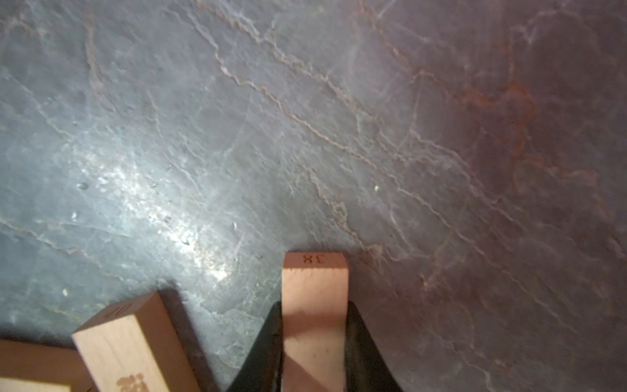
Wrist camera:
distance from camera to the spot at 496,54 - 0.085 m.
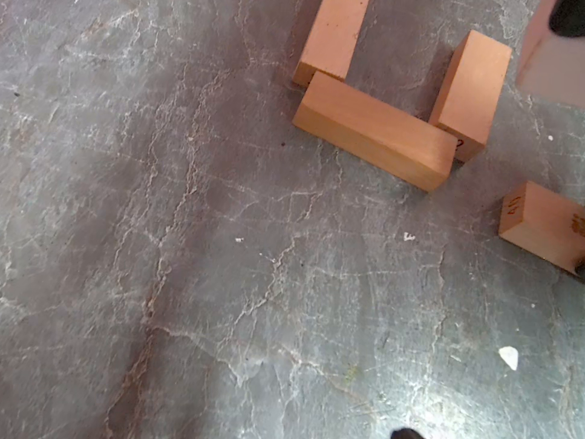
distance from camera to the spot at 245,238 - 0.185 m.
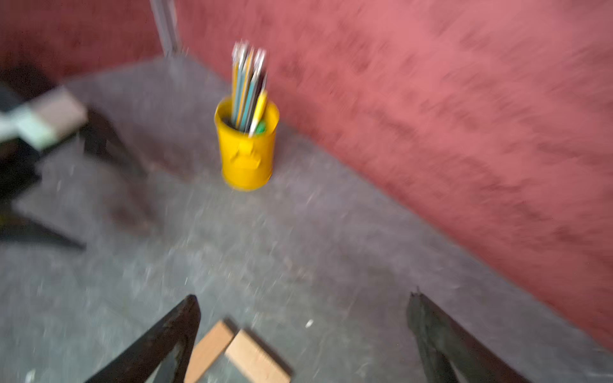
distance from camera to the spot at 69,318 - 0.242 m.
